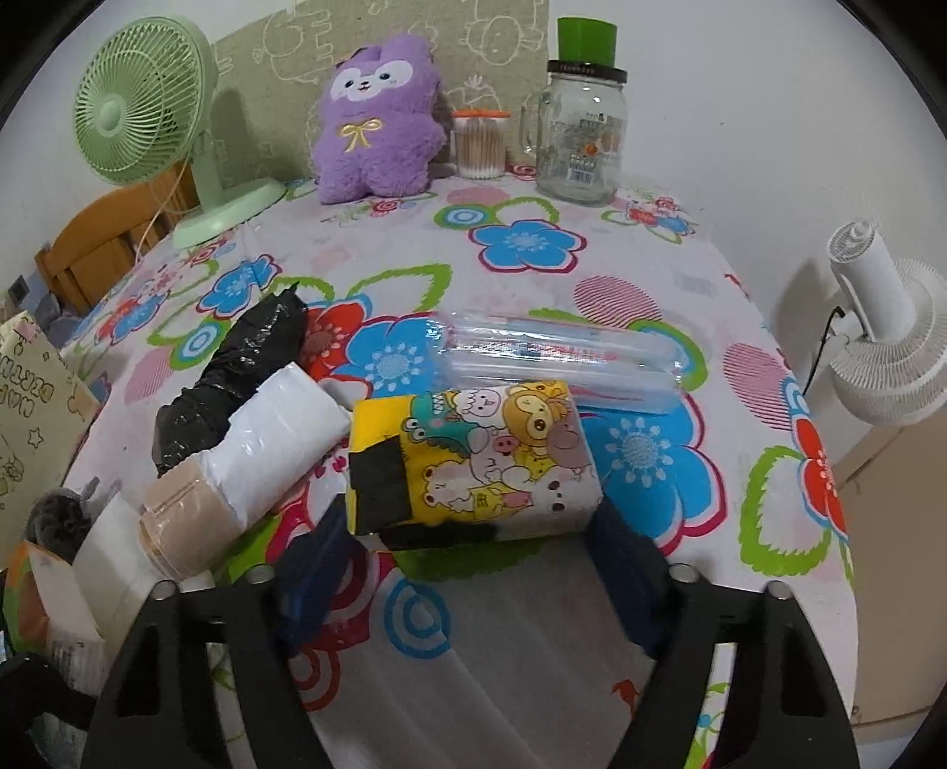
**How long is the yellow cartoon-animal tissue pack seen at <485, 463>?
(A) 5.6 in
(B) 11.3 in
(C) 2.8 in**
C

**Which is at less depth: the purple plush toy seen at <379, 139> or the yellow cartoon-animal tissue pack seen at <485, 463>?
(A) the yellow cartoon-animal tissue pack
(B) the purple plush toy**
A

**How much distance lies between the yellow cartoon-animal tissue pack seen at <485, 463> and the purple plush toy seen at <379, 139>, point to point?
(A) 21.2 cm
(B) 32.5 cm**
B

